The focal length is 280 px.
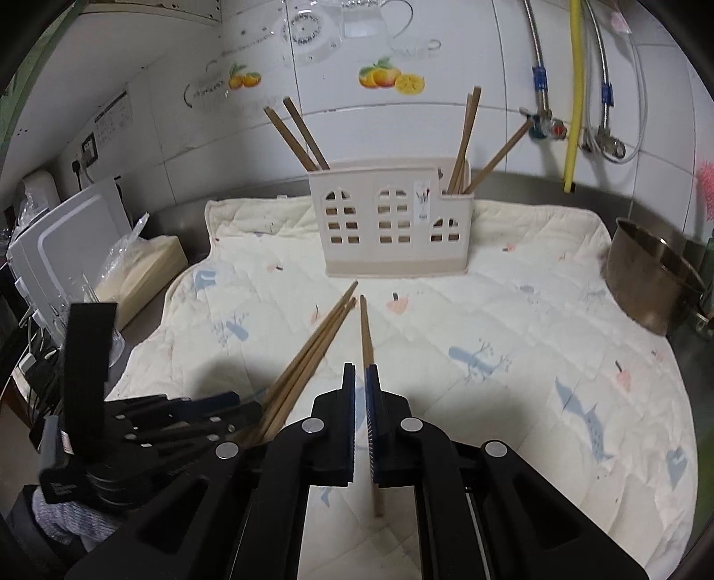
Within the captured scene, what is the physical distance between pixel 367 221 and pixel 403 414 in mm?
257

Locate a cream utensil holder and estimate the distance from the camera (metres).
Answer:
(393,223), 0.305 metres

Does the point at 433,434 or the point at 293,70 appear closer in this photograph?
the point at 433,434

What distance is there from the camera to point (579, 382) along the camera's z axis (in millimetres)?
182

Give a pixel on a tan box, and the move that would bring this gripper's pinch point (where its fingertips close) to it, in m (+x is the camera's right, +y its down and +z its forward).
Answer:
(143,268), offset (-0.392, -0.101, 0.261)

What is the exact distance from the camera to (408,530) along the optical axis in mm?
126

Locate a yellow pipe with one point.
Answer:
(576, 89)

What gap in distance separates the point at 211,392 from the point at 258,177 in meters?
0.378

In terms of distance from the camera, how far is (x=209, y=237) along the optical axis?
1.550 feet

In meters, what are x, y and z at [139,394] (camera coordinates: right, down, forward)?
(-0.246, 0.103, 0.227)

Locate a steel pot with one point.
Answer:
(647, 277)

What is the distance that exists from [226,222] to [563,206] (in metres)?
0.602

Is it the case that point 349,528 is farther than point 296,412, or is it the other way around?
point 296,412

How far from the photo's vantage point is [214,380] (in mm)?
241

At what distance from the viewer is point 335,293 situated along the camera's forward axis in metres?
0.334

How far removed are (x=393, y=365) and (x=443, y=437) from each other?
16.6 centimetres

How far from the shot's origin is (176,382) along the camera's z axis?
0.241 m

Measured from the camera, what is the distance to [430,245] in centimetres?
31.8

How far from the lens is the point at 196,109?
351 mm

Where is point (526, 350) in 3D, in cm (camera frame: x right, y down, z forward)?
(16.4, 4.5, 22.7)
